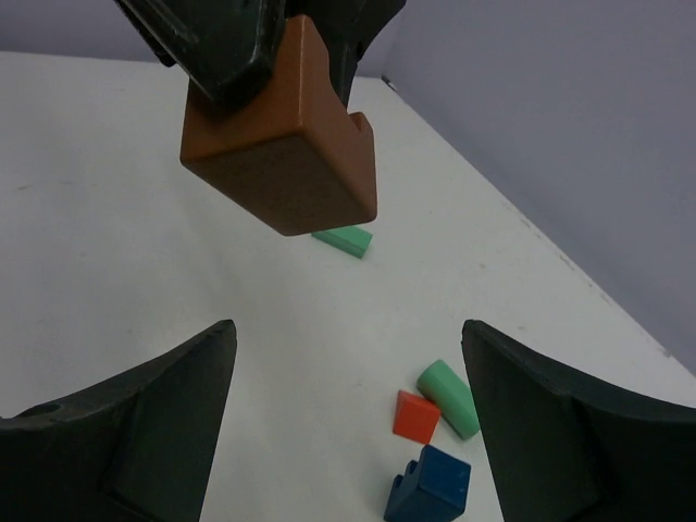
Relative to the camera, is the red block at (x=415, y=417) nearer than pixel (x=140, y=378)? (Y/N)
N
From the camera, how far is the flat mint block at (x=343, y=239)?
0.430m
0.12m — is the blue notched block at (x=430, y=486) closer than that to the camera? (Y/N)
N
How distant is the mint cylinder at (x=448, y=397) from the flat mint block at (x=343, y=239)?
0.184m
